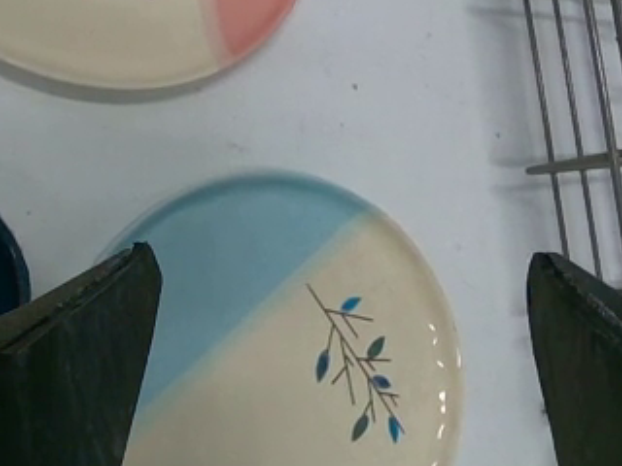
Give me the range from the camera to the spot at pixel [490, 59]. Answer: 0.446m
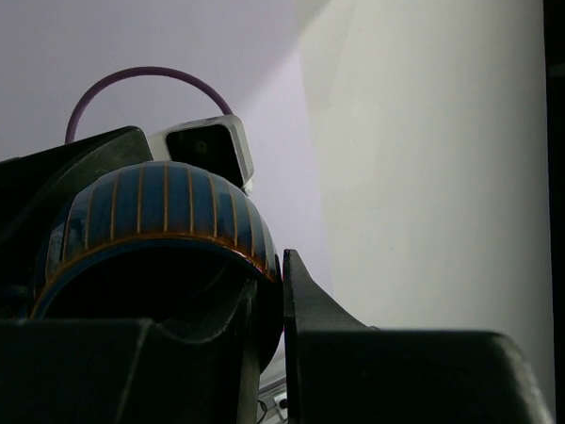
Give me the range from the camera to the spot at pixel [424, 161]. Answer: 1.125m
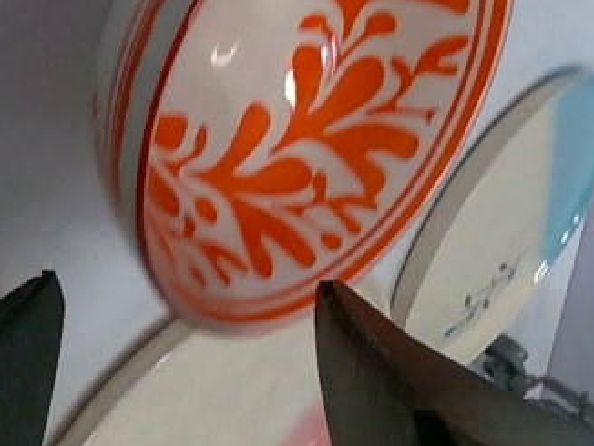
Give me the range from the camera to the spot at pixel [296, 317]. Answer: 0.181m
